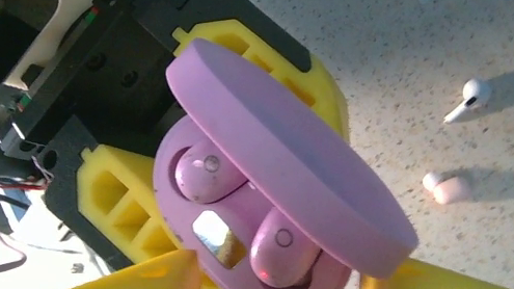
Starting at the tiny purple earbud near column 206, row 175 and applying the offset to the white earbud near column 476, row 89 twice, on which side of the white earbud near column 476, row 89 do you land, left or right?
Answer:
right
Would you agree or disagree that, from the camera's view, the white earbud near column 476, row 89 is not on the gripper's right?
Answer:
disagree
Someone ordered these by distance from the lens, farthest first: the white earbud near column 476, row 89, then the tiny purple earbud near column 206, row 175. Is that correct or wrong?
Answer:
correct
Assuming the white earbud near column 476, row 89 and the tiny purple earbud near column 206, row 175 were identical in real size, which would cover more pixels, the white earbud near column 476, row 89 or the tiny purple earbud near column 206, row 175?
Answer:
the tiny purple earbud
